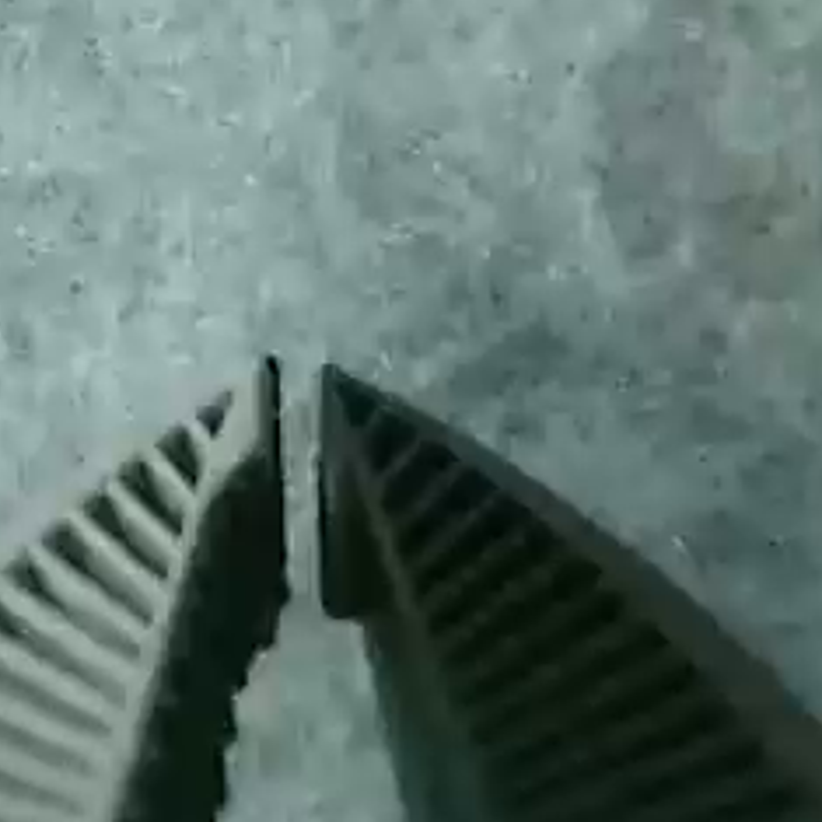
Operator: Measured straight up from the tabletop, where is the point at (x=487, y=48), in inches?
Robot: 0.0 inches.
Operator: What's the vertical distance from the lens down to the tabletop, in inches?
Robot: 5.9 inches.
